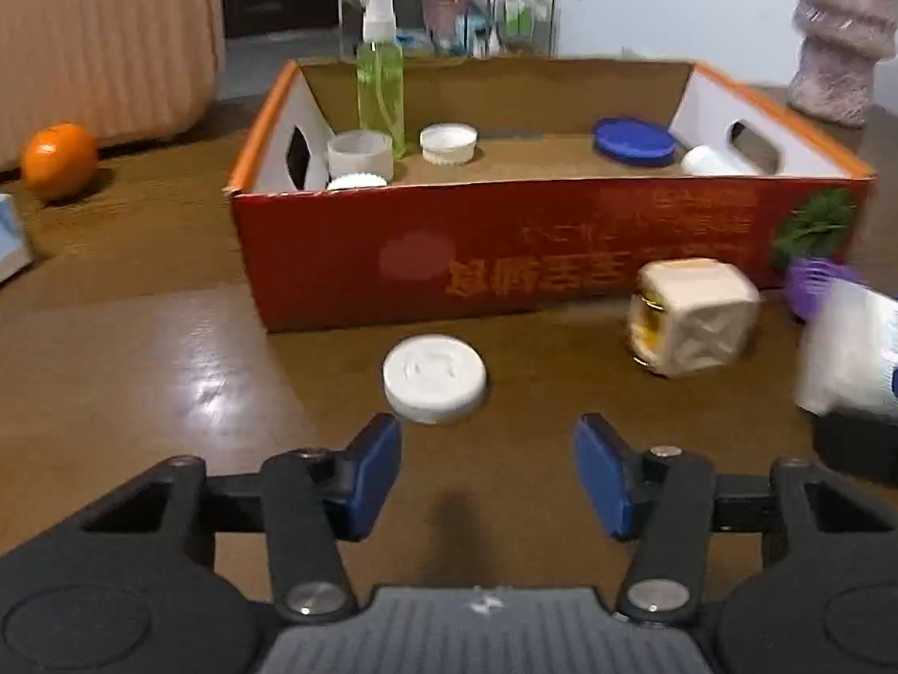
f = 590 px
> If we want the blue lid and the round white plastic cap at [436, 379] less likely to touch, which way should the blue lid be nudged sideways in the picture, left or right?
Right
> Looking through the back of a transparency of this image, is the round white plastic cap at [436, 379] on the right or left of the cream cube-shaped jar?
Right
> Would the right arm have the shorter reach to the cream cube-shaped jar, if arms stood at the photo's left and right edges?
Yes
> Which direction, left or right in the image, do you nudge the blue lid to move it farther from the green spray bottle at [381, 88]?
Right
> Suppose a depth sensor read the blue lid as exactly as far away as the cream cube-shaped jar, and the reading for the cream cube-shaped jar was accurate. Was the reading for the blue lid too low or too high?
Too low
